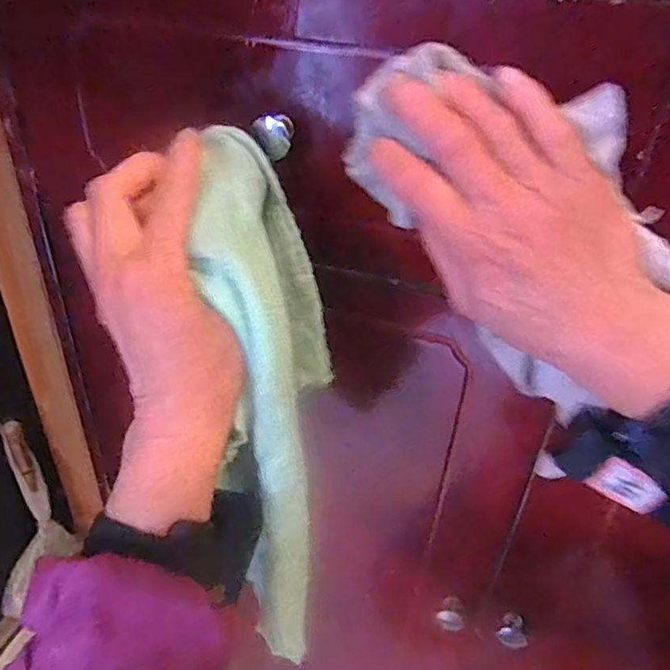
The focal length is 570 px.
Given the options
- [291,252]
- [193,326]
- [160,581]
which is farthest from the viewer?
[291,252]

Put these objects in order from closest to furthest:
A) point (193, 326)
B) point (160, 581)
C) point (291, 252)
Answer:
1. point (160, 581)
2. point (193, 326)
3. point (291, 252)

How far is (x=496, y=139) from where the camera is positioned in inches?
9.77

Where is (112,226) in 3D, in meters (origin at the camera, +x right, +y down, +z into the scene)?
(-0.099, -0.049, 0.253)

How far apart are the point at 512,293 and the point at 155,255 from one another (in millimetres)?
159

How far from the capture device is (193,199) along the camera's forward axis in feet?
0.845

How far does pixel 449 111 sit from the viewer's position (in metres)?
0.248

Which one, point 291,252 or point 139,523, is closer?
point 139,523

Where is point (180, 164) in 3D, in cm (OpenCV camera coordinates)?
(-7.2, -7.9, 26.2)

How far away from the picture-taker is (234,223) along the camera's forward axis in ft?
0.861

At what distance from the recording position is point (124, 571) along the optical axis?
224mm

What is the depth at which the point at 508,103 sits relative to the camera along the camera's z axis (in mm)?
252

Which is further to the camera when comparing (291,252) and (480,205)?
(291,252)

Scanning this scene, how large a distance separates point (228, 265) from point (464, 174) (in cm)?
11.1

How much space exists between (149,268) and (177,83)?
0.517 feet

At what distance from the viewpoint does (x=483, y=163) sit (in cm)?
24.7

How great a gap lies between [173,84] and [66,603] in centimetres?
27.8

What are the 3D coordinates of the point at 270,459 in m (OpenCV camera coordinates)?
(-0.030, 0.058, 0.271)

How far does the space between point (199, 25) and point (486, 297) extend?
8.71 inches

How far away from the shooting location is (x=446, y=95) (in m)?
0.250

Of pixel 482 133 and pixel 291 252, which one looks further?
pixel 291 252

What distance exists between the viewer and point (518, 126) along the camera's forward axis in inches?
9.89
